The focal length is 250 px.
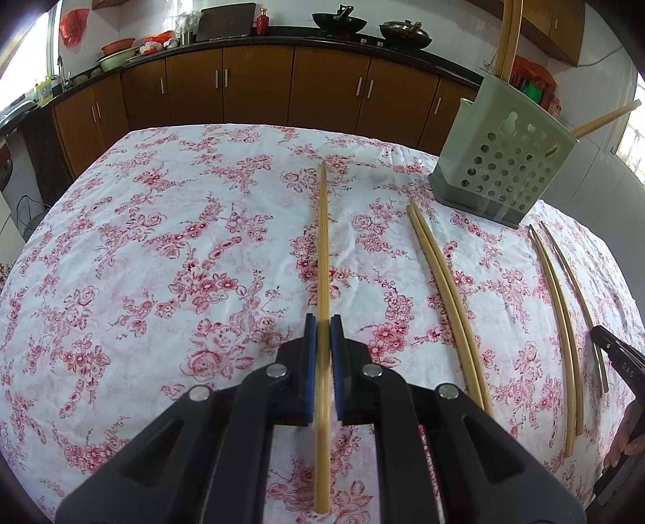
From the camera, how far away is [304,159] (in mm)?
222

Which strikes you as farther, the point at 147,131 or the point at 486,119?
the point at 147,131

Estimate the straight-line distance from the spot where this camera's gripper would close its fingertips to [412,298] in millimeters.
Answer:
57

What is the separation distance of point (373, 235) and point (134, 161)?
0.850 feet

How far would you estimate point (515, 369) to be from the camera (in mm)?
114

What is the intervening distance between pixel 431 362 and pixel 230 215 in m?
0.157

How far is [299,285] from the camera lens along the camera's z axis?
0.135 meters

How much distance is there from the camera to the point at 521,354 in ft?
0.394

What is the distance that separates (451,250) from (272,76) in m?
1.196

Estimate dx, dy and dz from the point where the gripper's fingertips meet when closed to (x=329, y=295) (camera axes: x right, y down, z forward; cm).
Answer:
(0.5, -1.7, 0.3)

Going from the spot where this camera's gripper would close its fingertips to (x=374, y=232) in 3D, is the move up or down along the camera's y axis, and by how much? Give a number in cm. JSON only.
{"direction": "up", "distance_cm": 5.6}

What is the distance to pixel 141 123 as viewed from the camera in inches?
40.98

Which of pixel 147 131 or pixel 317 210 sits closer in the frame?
pixel 317 210

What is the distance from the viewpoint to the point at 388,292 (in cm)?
14.0

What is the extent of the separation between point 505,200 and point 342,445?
0.826 feet

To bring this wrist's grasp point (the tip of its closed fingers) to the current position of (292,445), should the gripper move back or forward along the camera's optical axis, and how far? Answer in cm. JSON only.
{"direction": "back", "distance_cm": 4.7}

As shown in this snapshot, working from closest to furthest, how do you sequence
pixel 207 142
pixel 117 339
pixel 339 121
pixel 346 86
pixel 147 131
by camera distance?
1. pixel 117 339
2. pixel 207 142
3. pixel 147 131
4. pixel 346 86
5. pixel 339 121

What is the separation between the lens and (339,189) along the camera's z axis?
0.197m

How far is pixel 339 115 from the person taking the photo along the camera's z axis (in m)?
1.076

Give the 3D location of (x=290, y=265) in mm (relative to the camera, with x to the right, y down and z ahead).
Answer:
(-17, 2, 143)

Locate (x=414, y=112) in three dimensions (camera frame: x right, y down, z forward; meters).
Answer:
(0.472, -0.759, 1.016)

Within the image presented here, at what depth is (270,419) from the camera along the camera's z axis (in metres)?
0.062

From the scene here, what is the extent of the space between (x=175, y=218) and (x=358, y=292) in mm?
135

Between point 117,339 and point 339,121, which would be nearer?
point 117,339

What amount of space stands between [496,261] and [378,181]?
12.9 centimetres

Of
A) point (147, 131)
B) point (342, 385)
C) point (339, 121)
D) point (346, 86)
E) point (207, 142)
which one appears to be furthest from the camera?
point (339, 121)

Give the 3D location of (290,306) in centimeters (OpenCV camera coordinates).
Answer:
(-1.6, 2.2, 12.7)
